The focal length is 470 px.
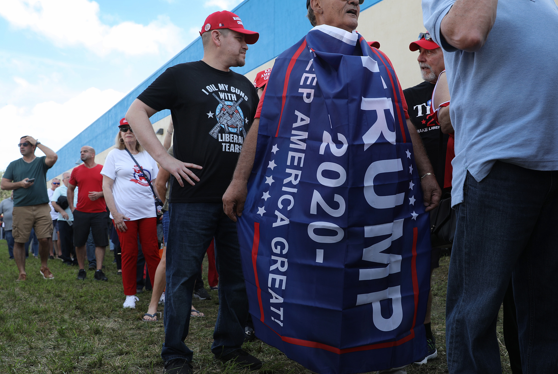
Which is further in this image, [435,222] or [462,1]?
[435,222]

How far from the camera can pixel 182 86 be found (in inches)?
114

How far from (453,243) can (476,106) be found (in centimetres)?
51

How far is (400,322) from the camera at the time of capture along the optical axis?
7.18 ft

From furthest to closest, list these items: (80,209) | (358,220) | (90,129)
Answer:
1. (90,129)
2. (80,209)
3. (358,220)

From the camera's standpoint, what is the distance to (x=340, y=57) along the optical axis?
2275mm

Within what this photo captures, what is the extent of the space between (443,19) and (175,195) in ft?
6.18

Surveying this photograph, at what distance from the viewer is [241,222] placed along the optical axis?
8.38 feet

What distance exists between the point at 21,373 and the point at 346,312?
1.97m

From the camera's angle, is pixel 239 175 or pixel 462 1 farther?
pixel 239 175

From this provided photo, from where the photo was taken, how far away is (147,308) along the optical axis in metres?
4.97

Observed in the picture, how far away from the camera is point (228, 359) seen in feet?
9.66

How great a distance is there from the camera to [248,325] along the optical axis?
411 centimetres

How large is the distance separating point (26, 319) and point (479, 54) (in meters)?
4.25

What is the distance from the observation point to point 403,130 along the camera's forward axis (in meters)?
2.32

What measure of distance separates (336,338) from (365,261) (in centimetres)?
37

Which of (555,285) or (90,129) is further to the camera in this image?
(90,129)

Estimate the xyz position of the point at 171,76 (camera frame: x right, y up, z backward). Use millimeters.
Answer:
(-658, 676, -2911)

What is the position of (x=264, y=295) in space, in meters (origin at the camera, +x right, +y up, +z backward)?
(-0.07, -0.55, -2.35)

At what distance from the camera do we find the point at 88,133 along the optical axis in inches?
1655

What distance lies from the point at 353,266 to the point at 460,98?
2.82 ft

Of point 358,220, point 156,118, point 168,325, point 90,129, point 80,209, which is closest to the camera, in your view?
point 358,220

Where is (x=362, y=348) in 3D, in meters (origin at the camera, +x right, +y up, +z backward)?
(0.39, -0.75, -2.14)
